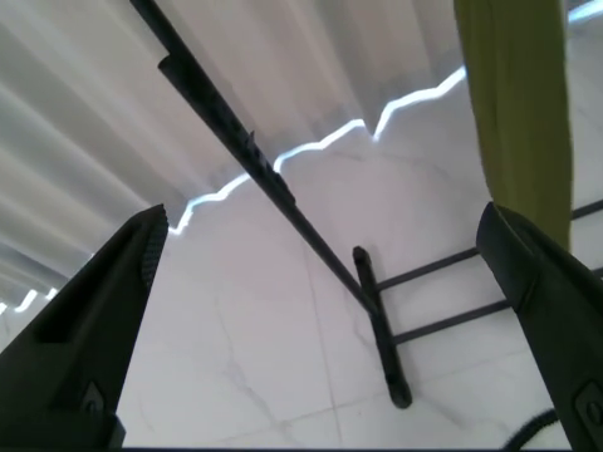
- Is the spot at pixel column 52, row 285 farther from the camera than the spot at pixel column 153, row 408, or is it the other way around?
= spot at pixel column 52, row 285
- Which one is closer to the lens, the spot at pixel column 337, row 225 or the spot at pixel column 234, row 207, in this image?
= spot at pixel column 337, row 225
- Looking at this photo, would you say the spot at pixel column 35, row 129 is nearer to the camera than the spot at pixel column 588, row 158? Write 1 for yes and 0 for no.
= 0
- What is the depth value of the spot at pixel column 305, row 80? Measure in centimetres.
= 124.7
- How far is the spot at pixel column 52, row 285 to the spot at pixel column 305, row 80? Measure in centimetres.
= 121.8
- How far is the spot at pixel column 153, row 408 located from the spot at pixel column 337, row 225? Measure in centimetres.
= 70.4
